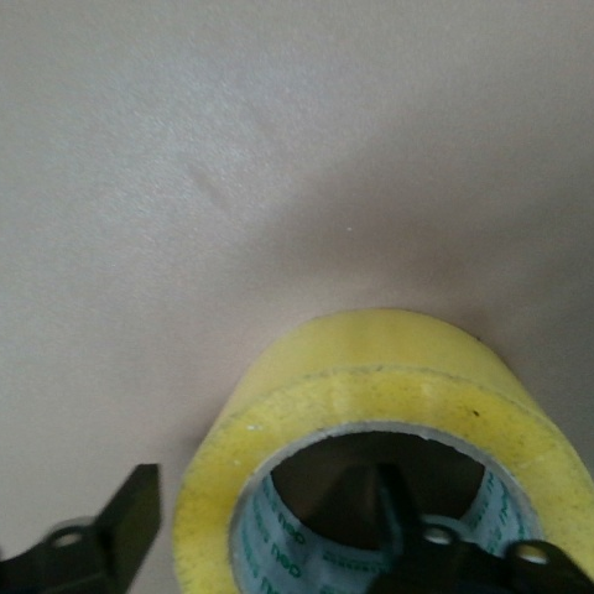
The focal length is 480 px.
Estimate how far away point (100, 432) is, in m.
0.17
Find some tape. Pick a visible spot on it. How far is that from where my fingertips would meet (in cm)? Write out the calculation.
Where the fingertips would meet: pixel (267, 483), depth ≈ 16.4 cm
Tape: pixel (374, 378), depth ≈ 10.8 cm
Forward = object depth − fingertip depth = 10.8 − 16.4 = -5.6 cm
Right of the fingertips ≈ 2.8 cm
Down from the fingertips ≈ -4.5 cm
Straight-line distance = √(forward² + right² + down²) = √((-5.6)² + 2.8² + (-4.5)²) = 7.7 cm
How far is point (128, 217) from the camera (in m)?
0.15
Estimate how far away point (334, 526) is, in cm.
17.3
